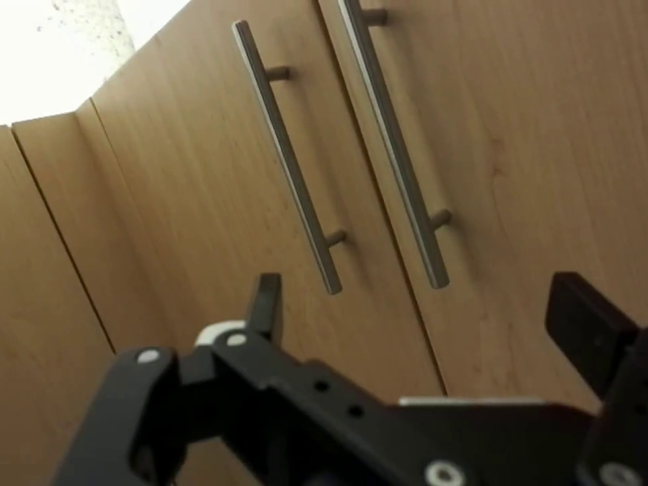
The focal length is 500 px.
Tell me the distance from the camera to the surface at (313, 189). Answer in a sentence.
From where the picture was taken, the surface at (313, 189) is about 383 mm away.

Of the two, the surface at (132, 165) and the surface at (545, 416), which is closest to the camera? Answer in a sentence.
Of the surface at (132, 165) and the surface at (545, 416), the one in front from the camera's view is the surface at (545, 416).

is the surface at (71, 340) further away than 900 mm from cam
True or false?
false

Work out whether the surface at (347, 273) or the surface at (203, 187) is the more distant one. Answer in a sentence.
Measured from the camera, the farther of the surface at (347, 273) and the surface at (203, 187) is the surface at (203, 187).

